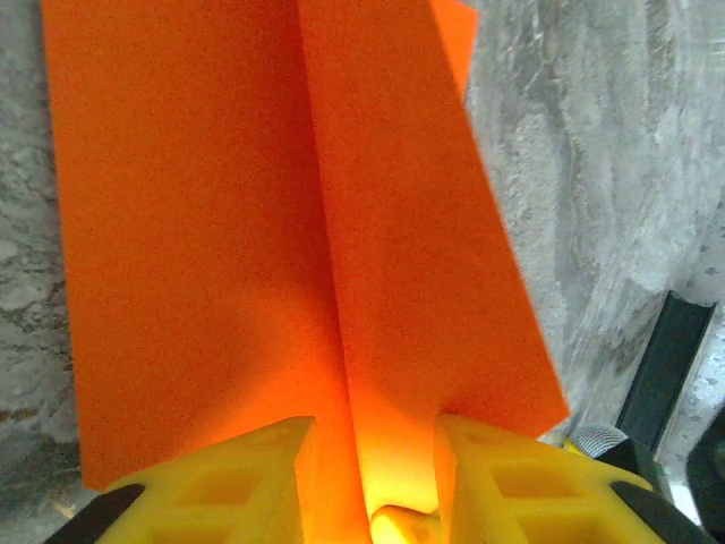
Point (x=682, y=118) — depth?
1. 61.2 centimetres
2. 121.8 centimetres
3. 30.8 centimetres
Answer: 3. 30.8 centimetres
Is the separation between the paper seen at (x=227, y=227) and the camera under 20 centimetres?
1. Yes
2. No
Answer: 1. Yes
Between the paper seen at (x=227, y=227) and point (x=172, y=162), what's the distance?
1. 3.3 centimetres
2. 14.8 centimetres
3. 7.0 centimetres
4. 1.6 centimetres
Answer: 4. 1.6 centimetres
